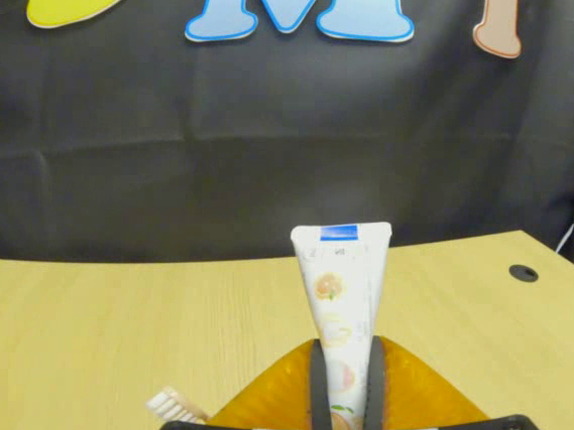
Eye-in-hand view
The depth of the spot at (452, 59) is 502mm.
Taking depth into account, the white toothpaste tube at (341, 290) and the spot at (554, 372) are 374mm apart.
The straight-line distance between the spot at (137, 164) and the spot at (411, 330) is 517mm.
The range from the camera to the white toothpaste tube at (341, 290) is 117mm.
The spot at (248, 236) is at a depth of 599mm.
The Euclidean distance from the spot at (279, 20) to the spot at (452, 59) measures 343mm.
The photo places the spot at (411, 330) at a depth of 360mm.
